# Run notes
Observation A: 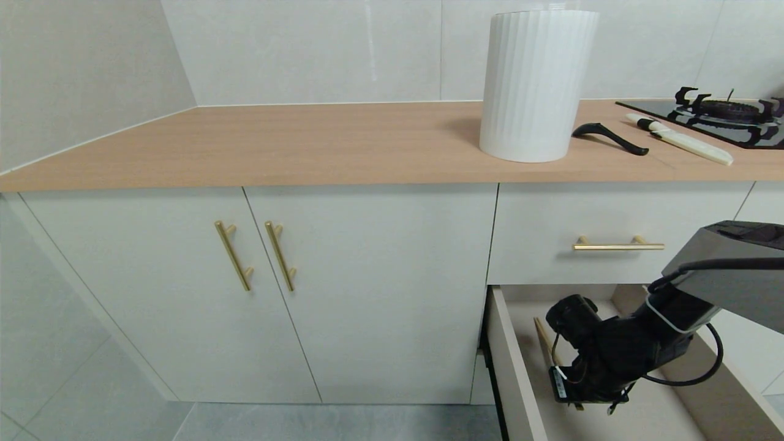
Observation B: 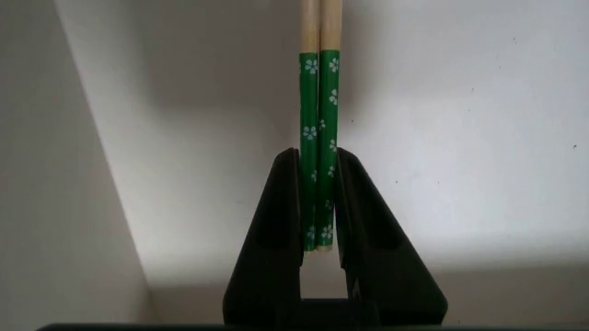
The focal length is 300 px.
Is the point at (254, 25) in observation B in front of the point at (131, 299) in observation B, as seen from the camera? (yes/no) Yes.
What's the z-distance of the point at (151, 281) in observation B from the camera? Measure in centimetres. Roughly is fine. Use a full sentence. The distance between the camera and the point at (151, 281) in observation B comes out to 20 cm.
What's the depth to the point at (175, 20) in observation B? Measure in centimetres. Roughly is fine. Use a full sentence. The distance between the camera and the point at (175, 20) in observation B comes out to 14 cm.
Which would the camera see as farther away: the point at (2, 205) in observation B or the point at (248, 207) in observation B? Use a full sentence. Between the point at (2, 205) in observation B and the point at (248, 207) in observation B, the greater distance from the camera belongs to the point at (248, 207) in observation B.
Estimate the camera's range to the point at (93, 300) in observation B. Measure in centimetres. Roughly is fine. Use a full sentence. Along the camera's viewing axis, the point at (93, 300) in observation B is 15 cm out.
